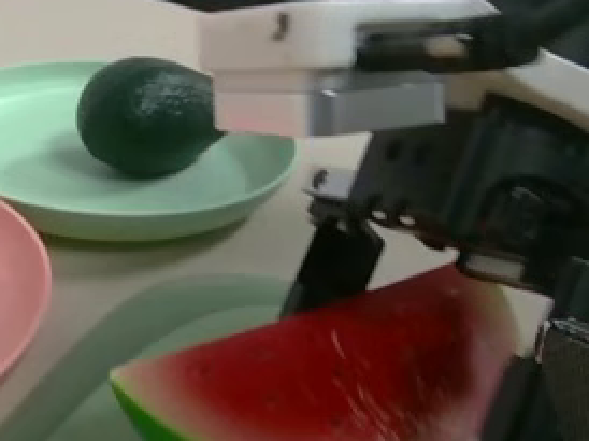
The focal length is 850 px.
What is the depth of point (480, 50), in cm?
18.2
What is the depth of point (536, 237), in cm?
21.1
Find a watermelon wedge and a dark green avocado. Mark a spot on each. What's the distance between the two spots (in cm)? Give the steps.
Watermelon wedge: pixel (327, 414), depth ≈ 21.2 cm
Dark green avocado: pixel (145, 117), depth ≈ 39.5 cm
Offset across the image ≈ 12.1 cm
Depth offset = 39.5 - 21.2 = 18.3 cm
Distance = √(offset across the image² + depth offset²) = √(12.1² + 18.3²) = 21.9 cm
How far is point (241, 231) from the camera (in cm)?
39.3
